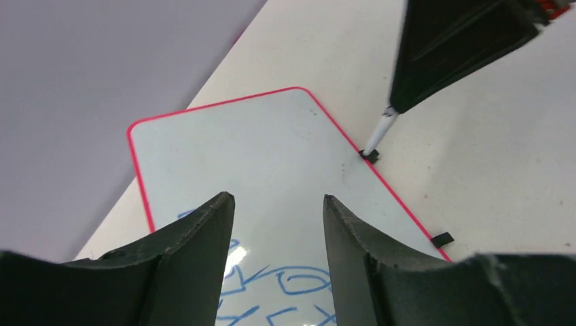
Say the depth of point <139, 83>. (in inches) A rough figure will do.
22 inches, roughly.
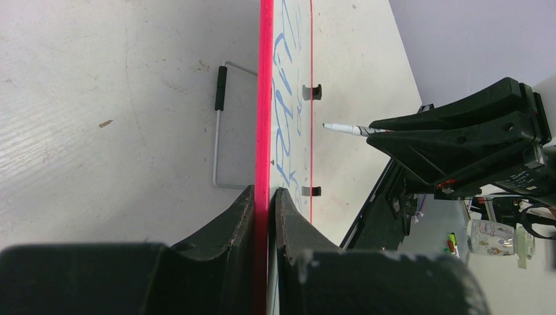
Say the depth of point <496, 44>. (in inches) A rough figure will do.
26 inches, roughly.
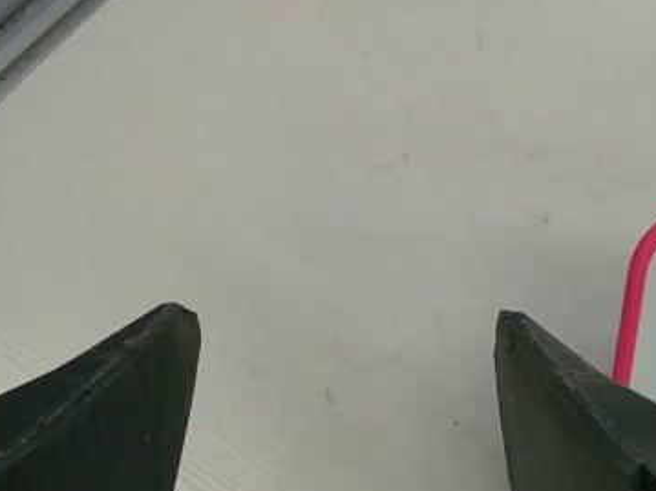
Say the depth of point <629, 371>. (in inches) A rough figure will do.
11 inches, roughly.
